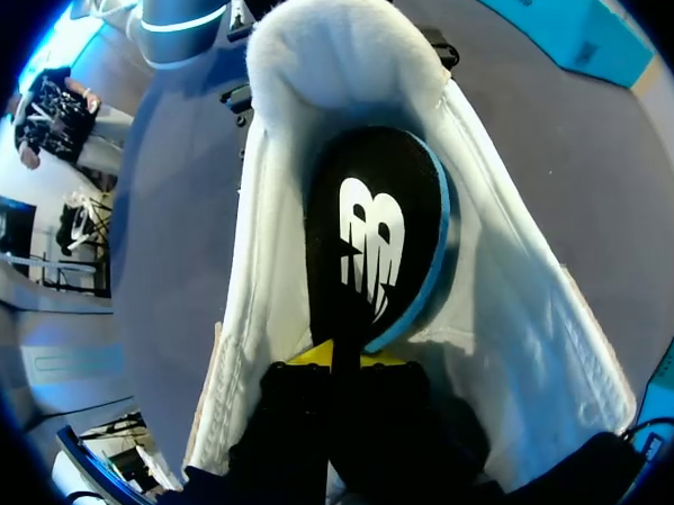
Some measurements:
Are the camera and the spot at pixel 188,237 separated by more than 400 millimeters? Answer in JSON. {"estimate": false}
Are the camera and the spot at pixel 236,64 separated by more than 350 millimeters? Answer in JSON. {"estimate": false}
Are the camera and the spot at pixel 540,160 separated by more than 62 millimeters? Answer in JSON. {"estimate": true}
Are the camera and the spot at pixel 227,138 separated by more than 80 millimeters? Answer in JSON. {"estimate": true}
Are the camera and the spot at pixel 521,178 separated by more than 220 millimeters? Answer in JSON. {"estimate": false}
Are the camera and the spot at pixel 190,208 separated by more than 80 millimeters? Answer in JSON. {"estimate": true}
